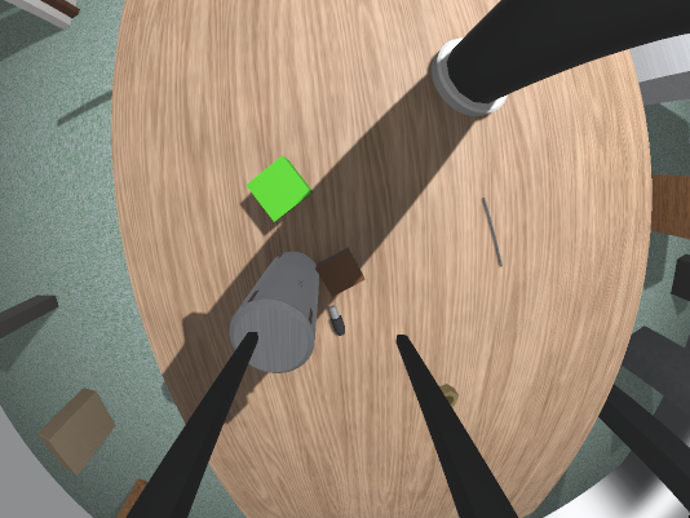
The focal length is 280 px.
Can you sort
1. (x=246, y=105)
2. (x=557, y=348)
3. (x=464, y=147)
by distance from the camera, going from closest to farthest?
1. (x=246, y=105)
2. (x=464, y=147)
3. (x=557, y=348)

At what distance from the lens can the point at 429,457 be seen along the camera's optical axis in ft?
1.254

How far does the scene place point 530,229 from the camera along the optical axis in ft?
0.967

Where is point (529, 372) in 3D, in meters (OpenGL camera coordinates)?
(0.287, -0.181, -0.352)

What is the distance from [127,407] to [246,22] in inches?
72.51

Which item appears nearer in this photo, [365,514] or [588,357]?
[588,357]

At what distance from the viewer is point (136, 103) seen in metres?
0.227

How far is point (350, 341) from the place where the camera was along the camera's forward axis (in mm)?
312

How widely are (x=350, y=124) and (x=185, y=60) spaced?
205 mm

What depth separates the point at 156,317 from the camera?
0.291 m

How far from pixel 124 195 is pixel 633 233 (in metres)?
0.779

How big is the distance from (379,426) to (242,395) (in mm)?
193

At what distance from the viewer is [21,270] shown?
0.883 metres

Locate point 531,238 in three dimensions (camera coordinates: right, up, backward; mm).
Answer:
(233, 22, -298)

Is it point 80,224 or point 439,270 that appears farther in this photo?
point 80,224

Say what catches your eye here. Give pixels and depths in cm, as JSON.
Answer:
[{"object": "block", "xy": [340, 271], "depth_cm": 27.0}, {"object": "plug", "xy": [336, 321], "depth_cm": 29.1}, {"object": "can", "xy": [281, 314], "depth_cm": 15.5}]

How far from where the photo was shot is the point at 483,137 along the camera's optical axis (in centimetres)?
26.5

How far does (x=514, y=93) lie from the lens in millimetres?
253
